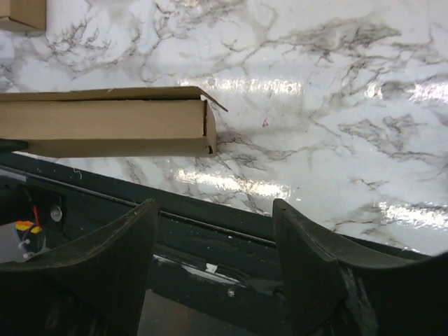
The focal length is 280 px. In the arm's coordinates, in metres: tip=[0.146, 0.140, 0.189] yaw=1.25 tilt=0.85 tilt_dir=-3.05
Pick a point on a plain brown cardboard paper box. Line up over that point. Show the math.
Plain brown cardboard paper box: pixel (137, 122)
Where the gripper would land: (286, 169)
Error right in the image ≈ -0.087 m
Error up in the image ≈ 0.049 m
Image right, in the arm's axes = (cos(yaw), sin(yaw)) = (cos(1.25), sin(1.25)) = (0.315, 0.949)
Image up, in the arm's axes = (-sin(yaw), cos(yaw)) = (-0.949, 0.315)
Move = error right · image right + error up · image up = -0.087 · (0.315, 0.949) + 0.049 · (-0.949, 0.315) = (-0.074, -0.067) m
Target = tip + move = (0.146, 0.140) + (-0.074, -0.067) = (0.072, 0.073) m
Distance to move = √((-0.074)² + (-0.067)²) = 0.100 m
Lined up before moving (within 0.02 m)? 0.100 ≥ 0.02, so no
